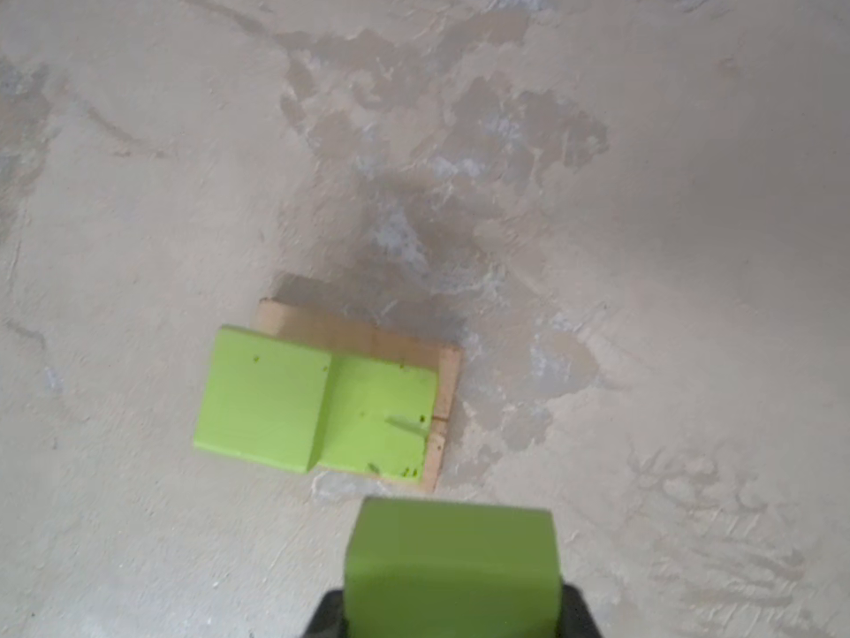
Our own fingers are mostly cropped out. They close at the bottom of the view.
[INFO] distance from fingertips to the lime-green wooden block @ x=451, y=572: 0.016 m
